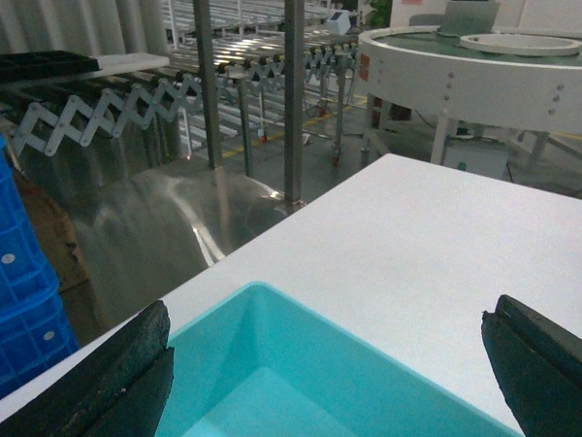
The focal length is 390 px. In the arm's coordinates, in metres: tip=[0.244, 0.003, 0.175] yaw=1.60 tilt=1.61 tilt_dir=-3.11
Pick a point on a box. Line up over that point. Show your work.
Box: at (298, 372)
Going straight down, the gripper lands: below the image
Gap right in the image ≈ -0.009 m
Gap up in the image ≈ 0.160 m
Image right, in the arm's axes = (cos(yaw), sin(yaw)) = (cos(1.60), sin(1.60)) = (-0.029, 1.000)
Image up, in the arm's axes = (-sin(yaw), cos(yaw)) = (-1.000, -0.029)
Move = gap right * image right + gap up * image up = -0.009 * (-0.029, 1.000) + 0.160 * (-1.000, -0.029) = (-0.160, -0.014) m
Target = tip + move = (0.244, 0.003) + (-0.160, -0.014) = (0.084, -0.011) m
Length of the move = sqrt((-0.160)^2 + (-0.014)^2) = 0.161 m
Already lined up (within 0.02 m)? 0.161 >= 0.02, so no
